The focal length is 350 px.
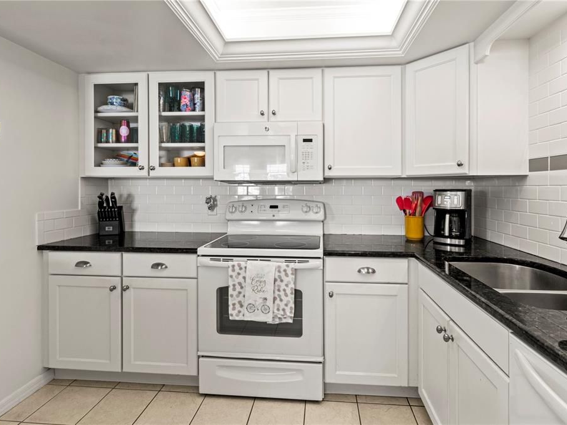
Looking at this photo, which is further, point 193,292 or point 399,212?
point 399,212

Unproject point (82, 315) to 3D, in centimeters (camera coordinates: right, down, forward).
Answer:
(-129, 66, 229)

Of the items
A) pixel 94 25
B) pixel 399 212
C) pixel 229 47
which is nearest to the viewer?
pixel 94 25

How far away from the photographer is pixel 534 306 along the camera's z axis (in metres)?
1.38

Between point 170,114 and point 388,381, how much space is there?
7.50 feet

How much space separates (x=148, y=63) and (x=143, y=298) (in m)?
1.56

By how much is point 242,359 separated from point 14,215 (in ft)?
5.22

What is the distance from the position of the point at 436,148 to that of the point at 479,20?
0.71m

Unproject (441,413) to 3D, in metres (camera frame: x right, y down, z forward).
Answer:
(0.73, 0.93, 1.62)

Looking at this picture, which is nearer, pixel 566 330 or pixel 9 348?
pixel 566 330

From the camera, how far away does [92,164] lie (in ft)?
8.69

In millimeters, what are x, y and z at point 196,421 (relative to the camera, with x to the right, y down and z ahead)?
(-476, 1144, 1946)

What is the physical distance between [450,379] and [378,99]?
173 cm

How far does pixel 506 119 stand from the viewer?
1.98m

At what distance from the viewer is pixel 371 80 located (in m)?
2.39

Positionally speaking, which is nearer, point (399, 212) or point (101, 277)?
point (101, 277)

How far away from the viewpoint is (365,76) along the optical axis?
240 cm

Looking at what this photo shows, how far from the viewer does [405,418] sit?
6.40ft

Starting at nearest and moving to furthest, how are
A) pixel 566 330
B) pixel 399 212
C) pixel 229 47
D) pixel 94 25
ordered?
pixel 566 330 < pixel 94 25 < pixel 229 47 < pixel 399 212

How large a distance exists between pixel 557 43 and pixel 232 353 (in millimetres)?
2389

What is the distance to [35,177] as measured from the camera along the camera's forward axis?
2260 millimetres

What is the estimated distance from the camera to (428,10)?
1691mm

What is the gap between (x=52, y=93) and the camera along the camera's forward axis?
240cm
